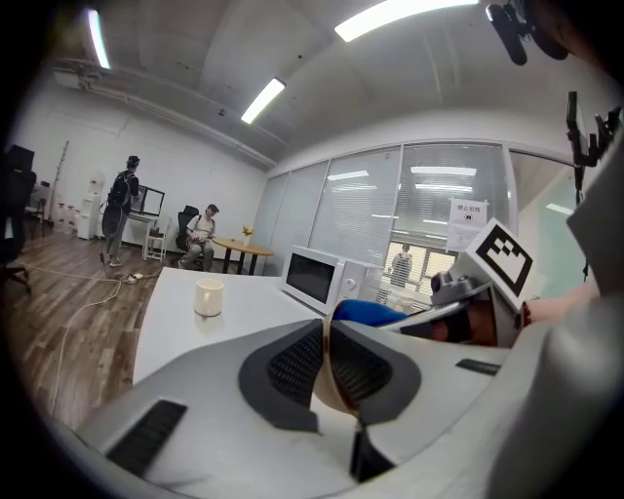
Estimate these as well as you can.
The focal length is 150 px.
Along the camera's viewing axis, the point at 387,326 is 0.103 m out.
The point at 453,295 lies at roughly 0.101 m from the camera.
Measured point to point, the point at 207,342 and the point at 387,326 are 0.387 m apart.
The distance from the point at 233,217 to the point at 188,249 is 1.451 m.
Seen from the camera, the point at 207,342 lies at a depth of 0.253 m.
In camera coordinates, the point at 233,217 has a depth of 3.096 m.
